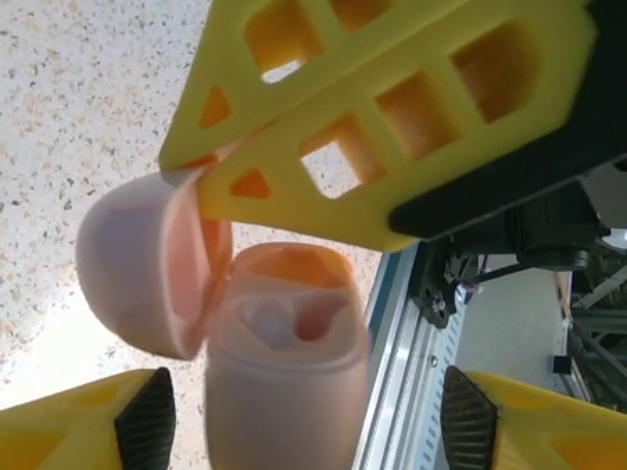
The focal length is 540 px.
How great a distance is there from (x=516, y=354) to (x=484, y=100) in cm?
69.7

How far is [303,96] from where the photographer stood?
7.4 cm

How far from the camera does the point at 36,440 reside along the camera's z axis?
0.230 ft

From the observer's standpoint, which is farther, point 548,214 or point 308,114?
point 548,214

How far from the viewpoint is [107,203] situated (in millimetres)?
71

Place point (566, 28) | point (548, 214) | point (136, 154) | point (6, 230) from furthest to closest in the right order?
point (548, 214) → point (136, 154) → point (6, 230) → point (566, 28)

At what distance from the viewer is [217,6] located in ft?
0.245

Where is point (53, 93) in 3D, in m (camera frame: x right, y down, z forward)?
(-0.104, -0.057, 0.210)

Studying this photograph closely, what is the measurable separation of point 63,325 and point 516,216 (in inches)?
14.87

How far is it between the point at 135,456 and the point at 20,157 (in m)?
0.159

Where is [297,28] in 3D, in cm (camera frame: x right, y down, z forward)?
(-0.2, -3.2, 8.2)

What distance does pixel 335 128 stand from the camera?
0.251 feet

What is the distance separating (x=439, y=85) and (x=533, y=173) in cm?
1.6

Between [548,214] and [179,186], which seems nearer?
[179,186]

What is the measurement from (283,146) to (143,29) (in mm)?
204

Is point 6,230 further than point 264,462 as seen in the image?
Yes

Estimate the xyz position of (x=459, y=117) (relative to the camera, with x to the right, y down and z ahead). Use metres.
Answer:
(0.019, -0.015, 0.069)

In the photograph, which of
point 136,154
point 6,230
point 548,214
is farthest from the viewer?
point 548,214

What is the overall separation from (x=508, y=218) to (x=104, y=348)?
0.363 metres

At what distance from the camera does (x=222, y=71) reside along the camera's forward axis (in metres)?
0.076

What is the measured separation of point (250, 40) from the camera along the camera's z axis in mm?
78

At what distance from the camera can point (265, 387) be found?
6.7 cm

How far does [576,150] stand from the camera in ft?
0.215
